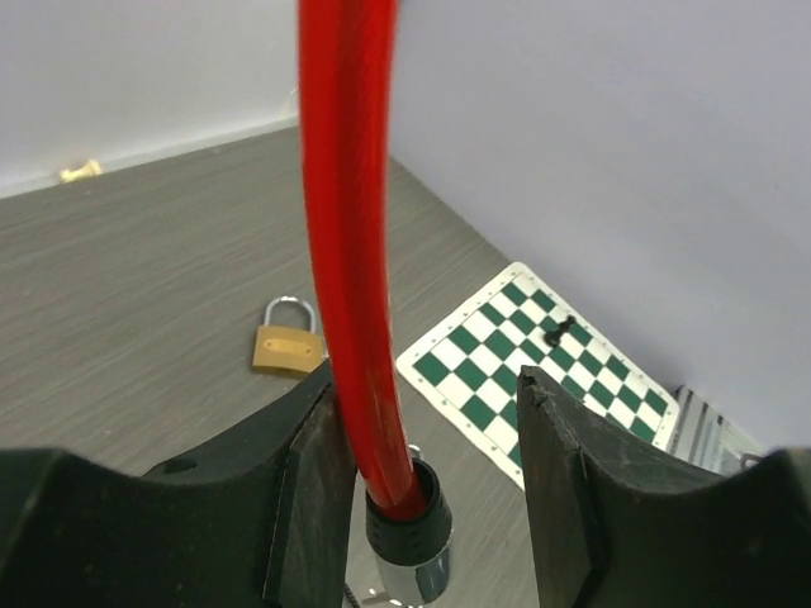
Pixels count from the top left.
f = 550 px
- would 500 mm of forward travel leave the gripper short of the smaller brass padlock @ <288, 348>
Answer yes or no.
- no
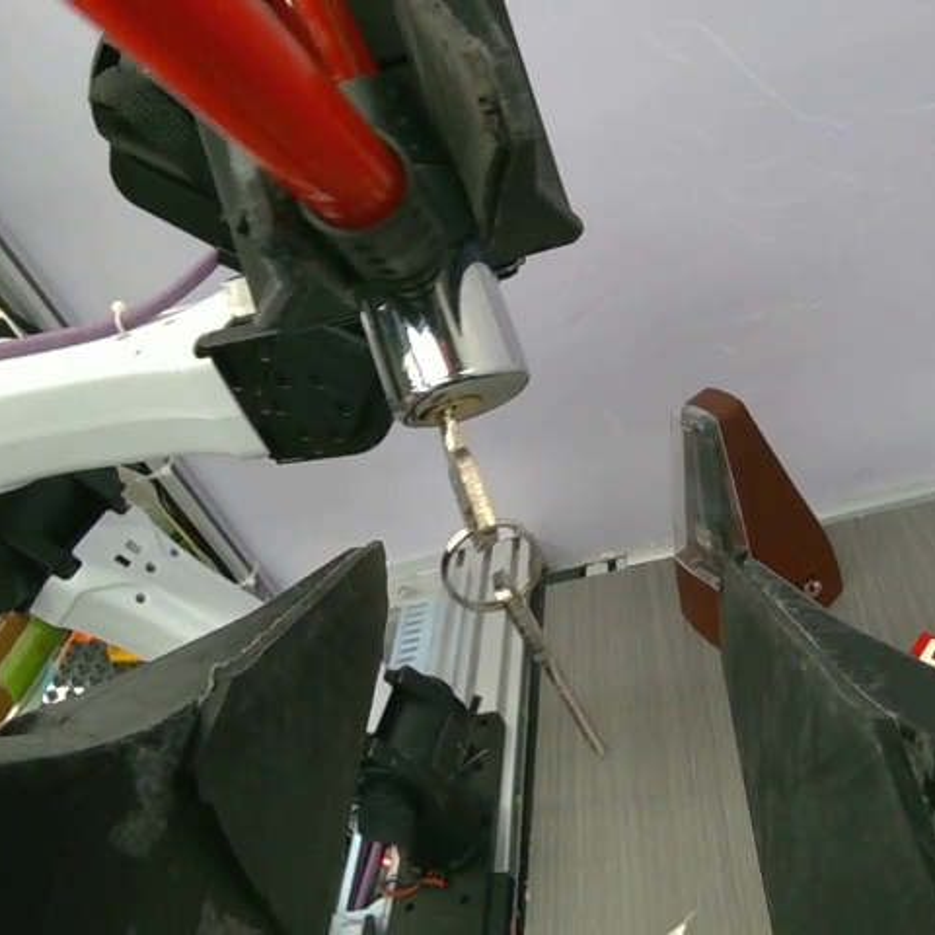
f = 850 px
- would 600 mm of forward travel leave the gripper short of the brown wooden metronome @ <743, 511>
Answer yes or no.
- no
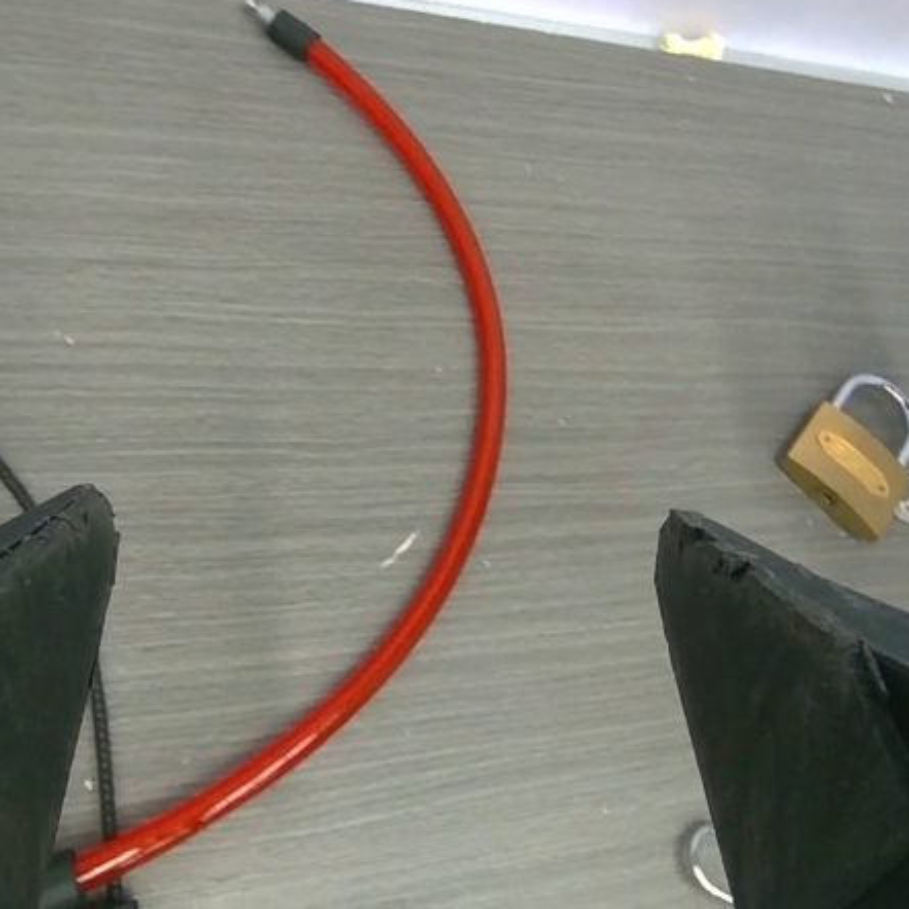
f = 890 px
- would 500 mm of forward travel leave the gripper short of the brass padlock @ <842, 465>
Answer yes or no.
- no
